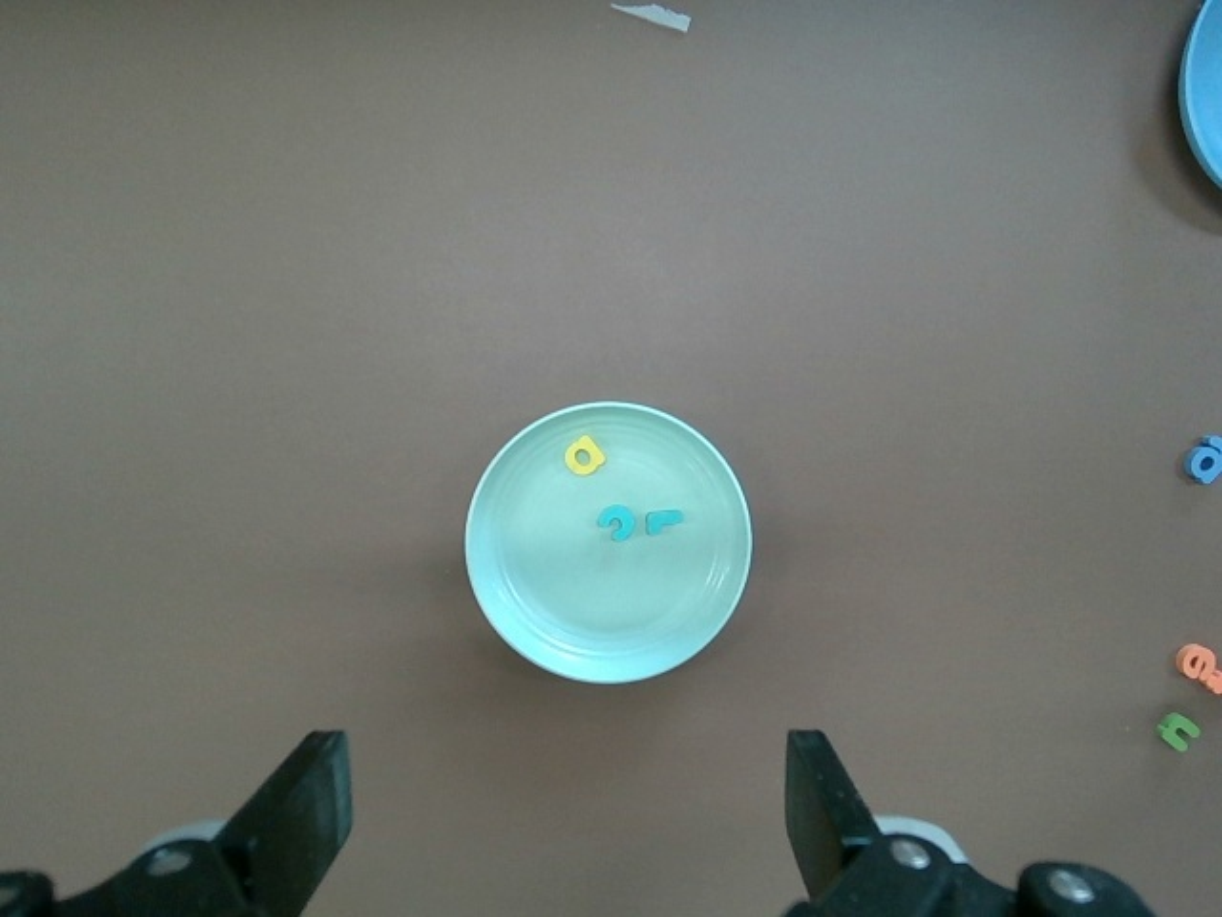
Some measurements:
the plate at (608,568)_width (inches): 7.7
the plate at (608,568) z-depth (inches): 21.0
